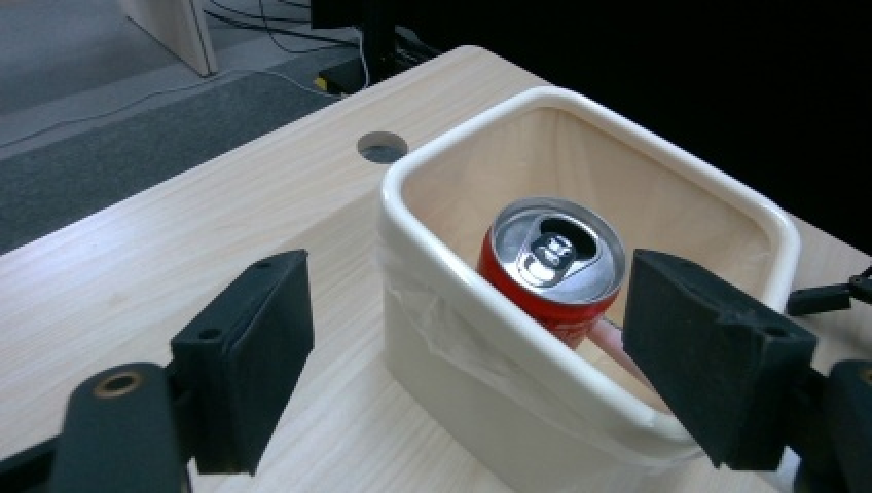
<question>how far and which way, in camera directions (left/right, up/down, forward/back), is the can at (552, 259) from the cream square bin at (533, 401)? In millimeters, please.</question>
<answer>Right by 7 millimeters; up by 55 millimeters; back by 2 millimeters</answer>
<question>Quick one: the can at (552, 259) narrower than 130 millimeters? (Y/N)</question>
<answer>Y</answer>
